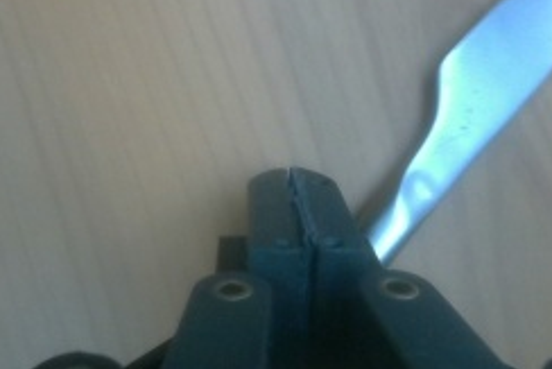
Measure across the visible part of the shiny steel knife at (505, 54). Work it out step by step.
True size: about 2.3 cm
Opposite edges: (473, 27), (540, 85)
Apparent size = sqrt((540 - 473)^2 + (85 - 27)^2) = 89 px
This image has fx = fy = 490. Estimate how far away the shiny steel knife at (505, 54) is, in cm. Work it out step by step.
Distance from the camera = focal length * true size / apparent size = 490 * 2.3 / 89 = 12.7 cm
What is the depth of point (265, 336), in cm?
6.0
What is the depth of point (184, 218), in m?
0.12
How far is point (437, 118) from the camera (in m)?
0.12
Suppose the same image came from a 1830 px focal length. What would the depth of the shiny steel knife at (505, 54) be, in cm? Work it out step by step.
Distance from the camera = focal length * true size / apparent size = 1830 * 2.3 / 89 = 47.3 cm
